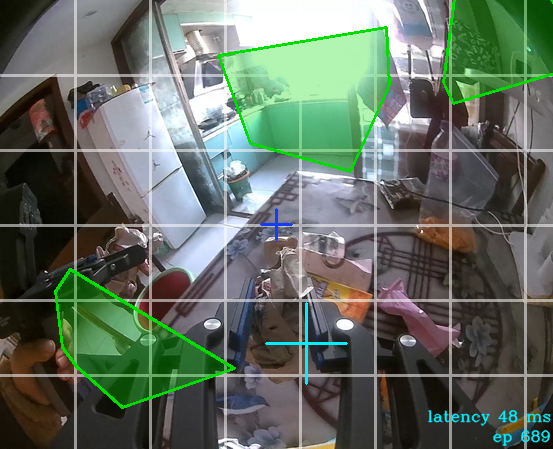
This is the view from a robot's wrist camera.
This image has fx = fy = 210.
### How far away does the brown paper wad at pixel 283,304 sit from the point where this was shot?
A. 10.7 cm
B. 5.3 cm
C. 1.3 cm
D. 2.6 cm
A. 10.7 cm

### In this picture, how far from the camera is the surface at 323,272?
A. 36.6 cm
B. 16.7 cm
A. 36.6 cm

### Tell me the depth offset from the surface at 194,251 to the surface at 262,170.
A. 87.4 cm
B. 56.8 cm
A. 87.4 cm

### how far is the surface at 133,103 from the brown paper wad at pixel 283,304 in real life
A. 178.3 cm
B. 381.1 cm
A. 178.3 cm

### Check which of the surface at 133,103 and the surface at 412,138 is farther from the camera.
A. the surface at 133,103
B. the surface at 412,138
A. the surface at 133,103

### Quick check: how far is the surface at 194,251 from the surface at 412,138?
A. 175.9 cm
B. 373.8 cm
A. 175.9 cm

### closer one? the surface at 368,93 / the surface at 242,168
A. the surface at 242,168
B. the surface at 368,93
B. the surface at 368,93

